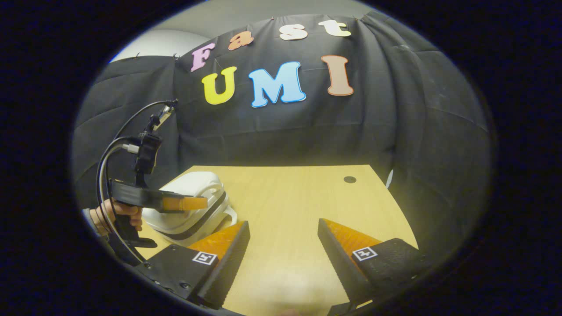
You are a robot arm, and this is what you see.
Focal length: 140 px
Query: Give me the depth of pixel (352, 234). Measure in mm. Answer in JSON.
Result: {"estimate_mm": 100}
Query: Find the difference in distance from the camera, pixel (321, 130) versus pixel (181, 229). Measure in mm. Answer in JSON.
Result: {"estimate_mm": 530}
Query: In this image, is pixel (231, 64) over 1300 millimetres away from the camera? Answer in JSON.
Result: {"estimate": false}
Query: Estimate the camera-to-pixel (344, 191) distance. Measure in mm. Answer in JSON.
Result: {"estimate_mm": 469}
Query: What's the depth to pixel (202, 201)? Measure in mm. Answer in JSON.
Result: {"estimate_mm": 245}
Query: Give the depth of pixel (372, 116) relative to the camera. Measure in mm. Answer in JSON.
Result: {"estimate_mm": 627}
